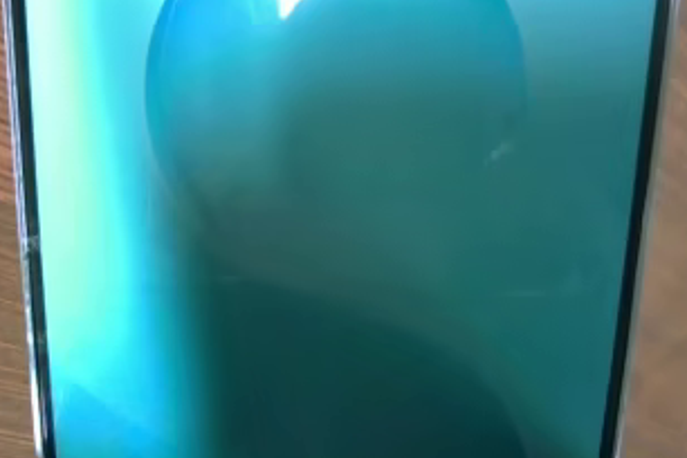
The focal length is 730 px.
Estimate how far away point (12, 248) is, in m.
0.21
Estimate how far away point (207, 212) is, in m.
0.07
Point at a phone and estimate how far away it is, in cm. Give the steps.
Pixel: (337, 68)
Endpoints: (25, 285), (634, 285)
Span in pixels = 634 - 25 = 609 px
True span ≈ 6.3 cm
Depth = focal length * true span / span in pixels = 730 * 6.3 / 609 = 7.6 cm
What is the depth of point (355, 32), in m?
0.07
